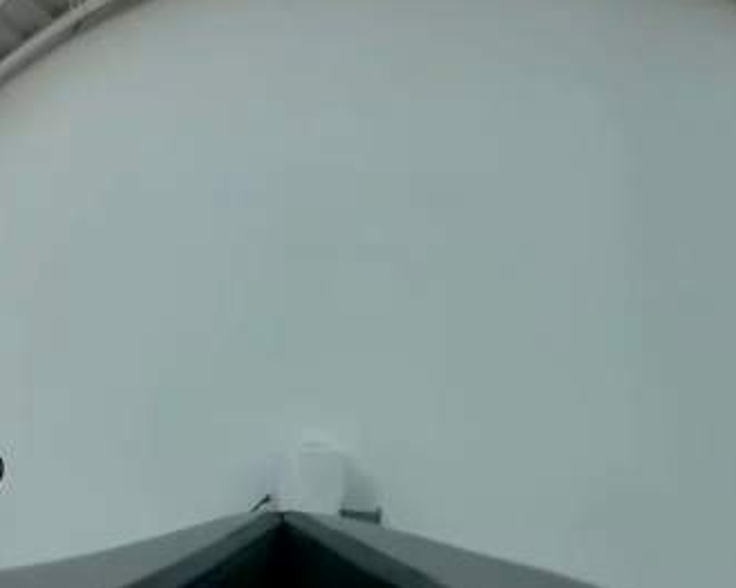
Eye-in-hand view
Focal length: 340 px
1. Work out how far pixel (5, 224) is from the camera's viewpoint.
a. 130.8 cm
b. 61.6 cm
b
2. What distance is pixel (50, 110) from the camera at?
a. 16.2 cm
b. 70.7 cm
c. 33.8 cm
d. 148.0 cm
b
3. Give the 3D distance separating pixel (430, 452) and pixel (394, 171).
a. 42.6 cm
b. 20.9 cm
a
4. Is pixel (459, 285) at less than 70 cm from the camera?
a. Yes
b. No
a
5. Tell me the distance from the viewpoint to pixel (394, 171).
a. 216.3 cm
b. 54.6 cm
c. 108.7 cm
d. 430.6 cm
b
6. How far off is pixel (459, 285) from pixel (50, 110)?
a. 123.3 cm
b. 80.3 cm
a
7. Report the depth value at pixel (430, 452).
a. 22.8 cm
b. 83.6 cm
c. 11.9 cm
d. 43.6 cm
d
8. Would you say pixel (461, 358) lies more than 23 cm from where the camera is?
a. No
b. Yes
b
